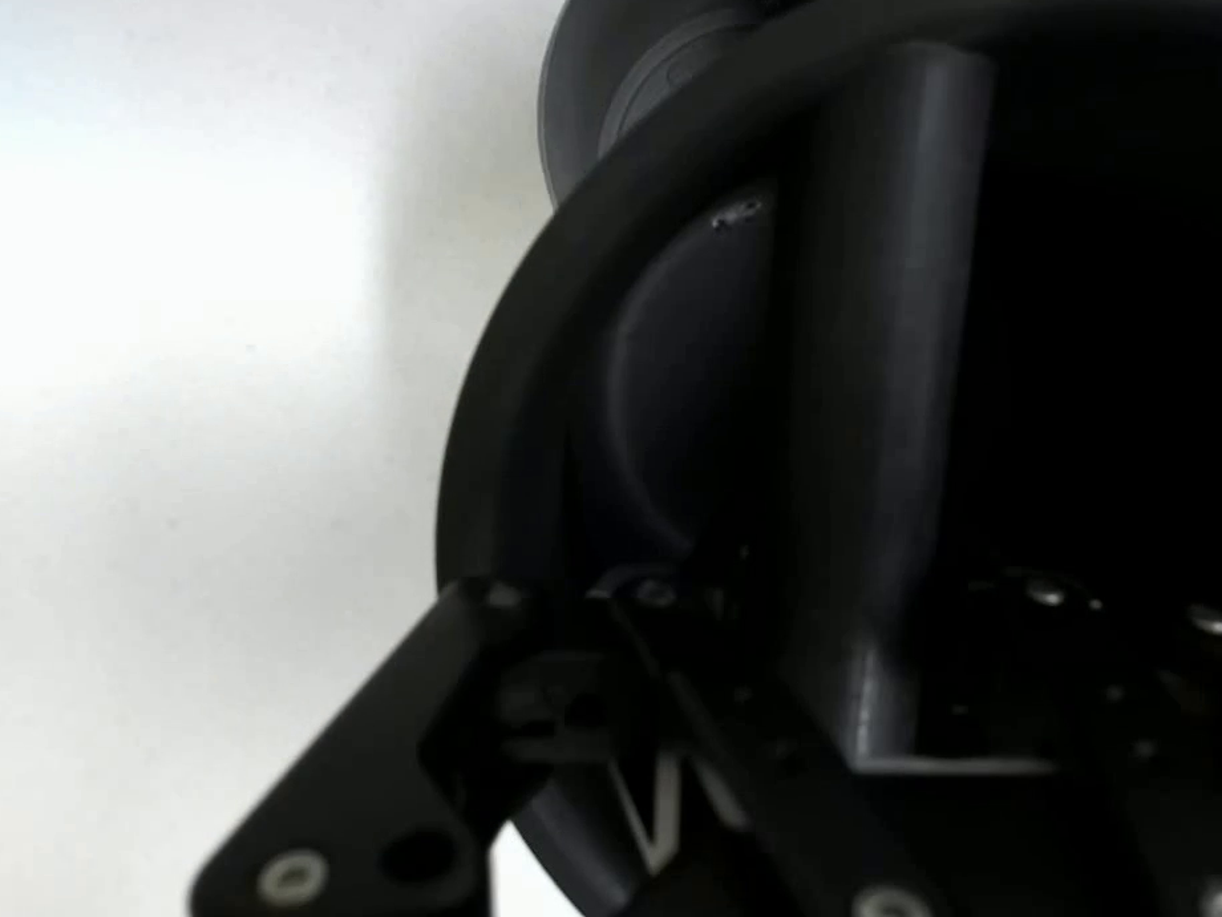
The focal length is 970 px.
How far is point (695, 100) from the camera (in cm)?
12.7
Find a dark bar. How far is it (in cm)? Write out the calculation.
Pixel: (877, 241)
Edge pixels: (789, 390), (949, 410)
Apparent span = sqrt((949 - 789)**2 + (410 - 390)**2) = 161 px
Real span ~ 2.2 cm
Distance = focal length * real span / apparent span = 970 * 2.2 / 161 = 13.3 cm
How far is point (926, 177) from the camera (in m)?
0.124
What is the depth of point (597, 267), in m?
0.136
